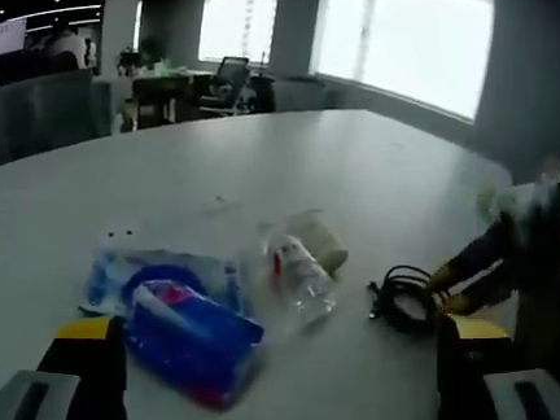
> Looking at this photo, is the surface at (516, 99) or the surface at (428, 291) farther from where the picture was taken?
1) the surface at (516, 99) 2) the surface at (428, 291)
1) the surface at (516, 99)
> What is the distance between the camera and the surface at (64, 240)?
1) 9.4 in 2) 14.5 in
2) 14.5 in
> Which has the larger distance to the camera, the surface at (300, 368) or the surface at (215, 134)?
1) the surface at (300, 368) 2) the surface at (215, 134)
2) the surface at (215, 134)
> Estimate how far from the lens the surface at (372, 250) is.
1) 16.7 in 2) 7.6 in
1) 16.7 in
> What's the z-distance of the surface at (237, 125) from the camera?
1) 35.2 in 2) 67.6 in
1) 35.2 in
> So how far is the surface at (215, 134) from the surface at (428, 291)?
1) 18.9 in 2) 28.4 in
2) 28.4 in
